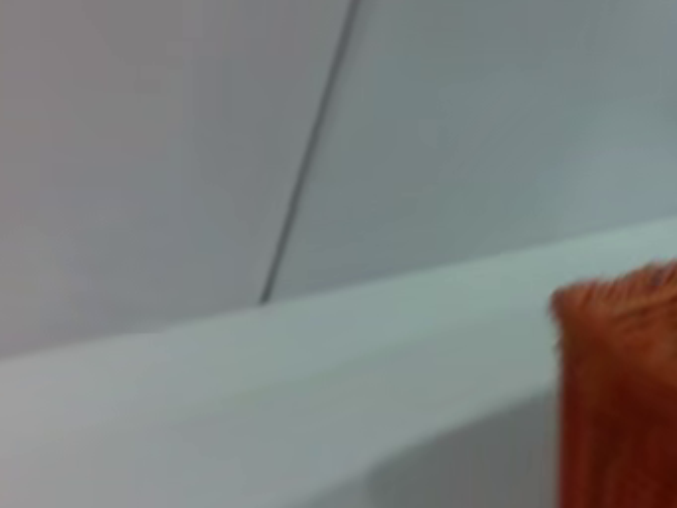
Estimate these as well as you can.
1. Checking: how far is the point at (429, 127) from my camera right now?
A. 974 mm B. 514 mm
B. 514 mm
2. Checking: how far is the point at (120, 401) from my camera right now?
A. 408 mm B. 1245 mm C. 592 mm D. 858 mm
A. 408 mm
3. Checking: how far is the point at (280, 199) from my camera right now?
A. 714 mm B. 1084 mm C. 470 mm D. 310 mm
C. 470 mm
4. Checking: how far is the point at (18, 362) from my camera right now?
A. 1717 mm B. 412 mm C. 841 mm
B. 412 mm
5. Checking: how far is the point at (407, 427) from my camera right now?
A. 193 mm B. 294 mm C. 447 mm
C. 447 mm
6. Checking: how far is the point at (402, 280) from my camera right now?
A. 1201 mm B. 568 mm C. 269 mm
B. 568 mm
